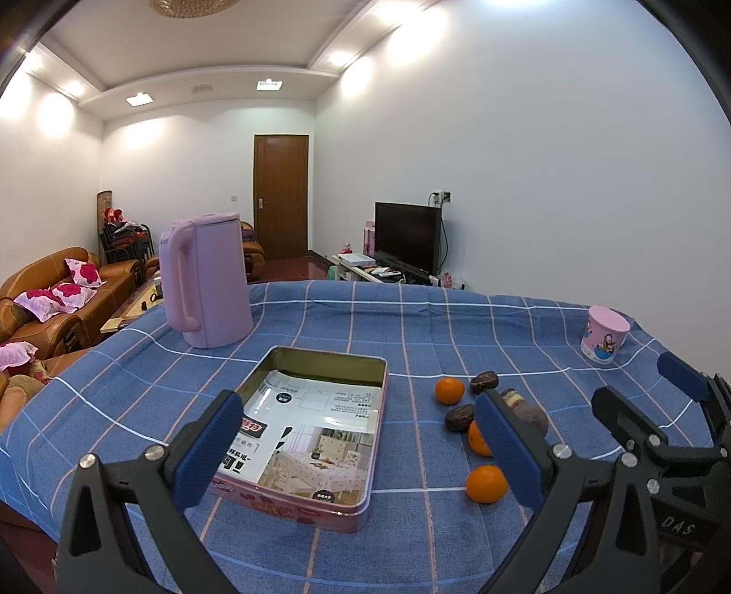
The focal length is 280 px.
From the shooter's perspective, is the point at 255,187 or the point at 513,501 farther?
the point at 255,187

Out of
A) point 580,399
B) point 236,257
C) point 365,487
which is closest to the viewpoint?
point 365,487

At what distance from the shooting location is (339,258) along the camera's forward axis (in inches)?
95.53

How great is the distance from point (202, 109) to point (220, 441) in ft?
15.63

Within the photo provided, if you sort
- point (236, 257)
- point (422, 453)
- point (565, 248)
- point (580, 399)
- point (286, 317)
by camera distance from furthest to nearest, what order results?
point (565, 248), point (286, 317), point (236, 257), point (580, 399), point (422, 453)

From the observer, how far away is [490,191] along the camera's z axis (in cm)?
133.4

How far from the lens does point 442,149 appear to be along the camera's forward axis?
157.9 cm

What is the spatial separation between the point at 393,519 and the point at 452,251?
174.9cm

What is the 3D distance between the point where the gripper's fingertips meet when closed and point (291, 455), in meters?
0.17

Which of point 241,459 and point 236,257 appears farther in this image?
point 236,257

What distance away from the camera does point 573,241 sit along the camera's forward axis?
94.4 centimetres

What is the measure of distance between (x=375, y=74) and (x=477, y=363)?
9.674 feet

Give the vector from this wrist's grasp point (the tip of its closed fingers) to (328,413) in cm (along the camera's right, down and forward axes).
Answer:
(-3.2, 8.0, 17.1)

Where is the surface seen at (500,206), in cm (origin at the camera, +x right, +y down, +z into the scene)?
(77.6, -57.5, 130.1)

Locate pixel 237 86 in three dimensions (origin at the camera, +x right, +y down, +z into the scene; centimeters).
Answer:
(-168.5, -317.2, 268.4)

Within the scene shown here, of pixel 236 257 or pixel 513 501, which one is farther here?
pixel 236 257

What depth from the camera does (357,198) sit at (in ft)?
9.25

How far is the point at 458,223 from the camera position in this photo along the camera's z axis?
1.63 m

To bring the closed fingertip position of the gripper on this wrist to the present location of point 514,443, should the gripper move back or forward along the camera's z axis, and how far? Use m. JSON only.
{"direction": "back", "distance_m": 0.059}

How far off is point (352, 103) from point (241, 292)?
10.402ft

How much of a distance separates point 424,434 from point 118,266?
3.69 m

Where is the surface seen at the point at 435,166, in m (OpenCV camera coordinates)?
(0.538, -1.010, 1.693)

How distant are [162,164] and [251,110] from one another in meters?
1.58

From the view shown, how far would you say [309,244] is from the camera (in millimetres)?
4524

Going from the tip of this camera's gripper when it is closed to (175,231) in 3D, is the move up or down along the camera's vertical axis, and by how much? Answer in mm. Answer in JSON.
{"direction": "up", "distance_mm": 144}

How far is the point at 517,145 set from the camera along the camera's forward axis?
1.07 m

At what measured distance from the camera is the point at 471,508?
0.18 meters
